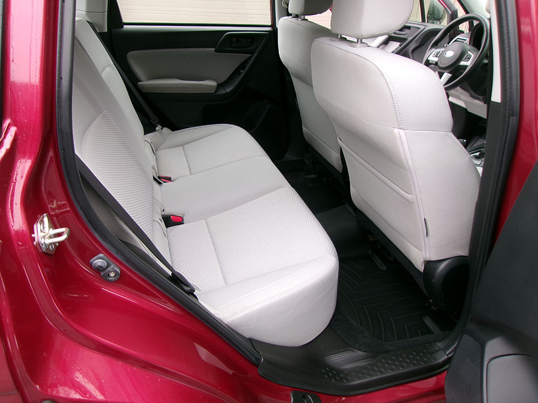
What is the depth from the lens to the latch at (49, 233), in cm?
66.5
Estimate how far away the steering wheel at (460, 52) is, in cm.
200.7
